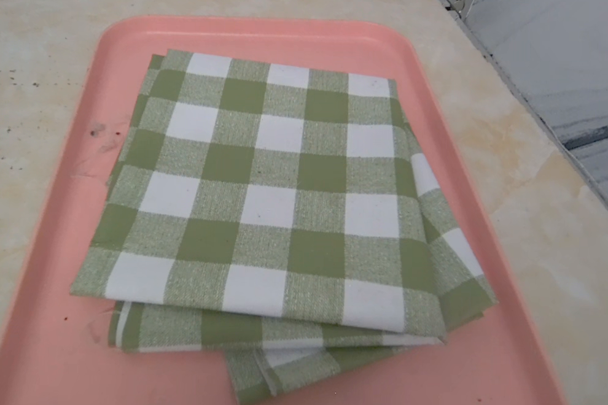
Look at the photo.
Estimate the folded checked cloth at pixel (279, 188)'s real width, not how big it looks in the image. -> 173 mm
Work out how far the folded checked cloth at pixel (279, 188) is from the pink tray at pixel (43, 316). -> 116 mm
